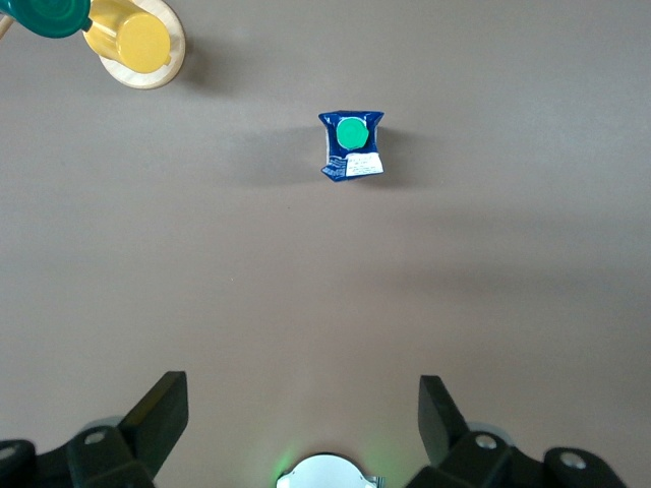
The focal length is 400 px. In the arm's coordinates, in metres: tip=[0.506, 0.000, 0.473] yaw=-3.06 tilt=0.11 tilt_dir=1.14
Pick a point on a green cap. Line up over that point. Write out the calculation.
Green cap: pixel (351, 129)
Spot straight below the gripper: (338, 232)
Gap right in the picture ≈ 0.021 m
Gap up in the picture ≈ 0.137 m
Picture right, in the arm's axes = (cos(yaw), sin(yaw)) = (cos(-3.06), sin(-3.06)) = (-0.997, -0.082)
Picture up, in the arm's axes = (-sin(yaw), cos(yaw)) = (0.082, -0.997)
Move = gap right × picture right + gap up × picture up = 0.021 × (-0.997, -0.082) + 0.137 × (0.082, -0.997) = (-0.010, -0.138) m
New position = tip + move = (0.506, 0.000) + (-0.010, -0.138) = (0.496, -0.138) m
Length of the move = √((-0.010)² + (-0.138)²) = 0.138 m
Lined up to begin with (within 0.02 m)? 0.138 ≥ 0.02, so no
